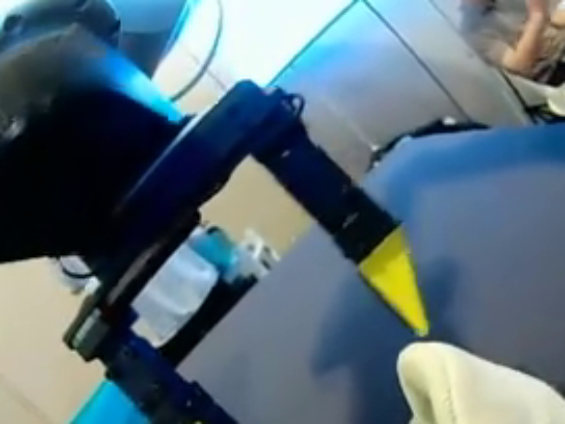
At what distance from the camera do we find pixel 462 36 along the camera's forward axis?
67.72 inches

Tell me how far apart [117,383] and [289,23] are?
1.853 meters

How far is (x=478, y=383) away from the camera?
0.096 meters

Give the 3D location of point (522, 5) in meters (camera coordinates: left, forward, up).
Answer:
(-1.002, 1.604, 0.983)

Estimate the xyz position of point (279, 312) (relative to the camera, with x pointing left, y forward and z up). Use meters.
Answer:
(0.006, 0.687, -0.159)

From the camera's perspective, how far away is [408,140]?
0.934 m

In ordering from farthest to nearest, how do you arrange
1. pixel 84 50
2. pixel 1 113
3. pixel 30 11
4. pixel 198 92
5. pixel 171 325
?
pixel 198 92
pixel 171 325
pixel 30 11
pixel 84 50
pixel 1 113

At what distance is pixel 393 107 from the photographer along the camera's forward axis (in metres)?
2.088

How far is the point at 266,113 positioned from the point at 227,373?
0.573 m

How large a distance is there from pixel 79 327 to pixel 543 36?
183.7cm

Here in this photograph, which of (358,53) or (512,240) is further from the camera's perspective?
(358,53)

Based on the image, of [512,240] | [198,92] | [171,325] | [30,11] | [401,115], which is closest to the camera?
[30,11]

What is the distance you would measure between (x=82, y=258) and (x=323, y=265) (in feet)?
1.825

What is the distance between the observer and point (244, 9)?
1.808 m

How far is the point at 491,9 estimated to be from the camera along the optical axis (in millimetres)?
1592

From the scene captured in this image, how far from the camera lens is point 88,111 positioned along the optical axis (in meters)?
0.108

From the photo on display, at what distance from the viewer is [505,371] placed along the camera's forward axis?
103mm

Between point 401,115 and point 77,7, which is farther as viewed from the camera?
point 401,115

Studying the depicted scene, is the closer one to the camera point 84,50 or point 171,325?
point 84,50

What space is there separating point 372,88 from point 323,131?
1.105 ft

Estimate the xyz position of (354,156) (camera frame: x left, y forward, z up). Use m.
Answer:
(-0.360, 2.232, 0.287)

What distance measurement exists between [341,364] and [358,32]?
186.1 centimetres

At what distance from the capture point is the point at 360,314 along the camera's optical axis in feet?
1.491
